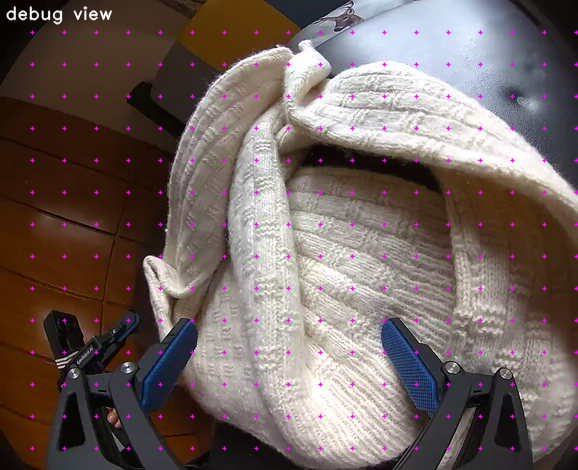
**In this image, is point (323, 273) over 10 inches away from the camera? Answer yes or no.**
No

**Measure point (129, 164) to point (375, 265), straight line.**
64.5 inches

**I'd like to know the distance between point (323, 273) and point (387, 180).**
3.3 inches

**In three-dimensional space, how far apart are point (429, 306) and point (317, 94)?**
8.1 inches

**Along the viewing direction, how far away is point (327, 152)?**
7.5 inches

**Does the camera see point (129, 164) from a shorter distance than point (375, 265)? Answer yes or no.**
No

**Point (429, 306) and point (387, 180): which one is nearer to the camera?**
Point (429, 306)

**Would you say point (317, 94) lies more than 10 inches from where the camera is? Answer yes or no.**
No

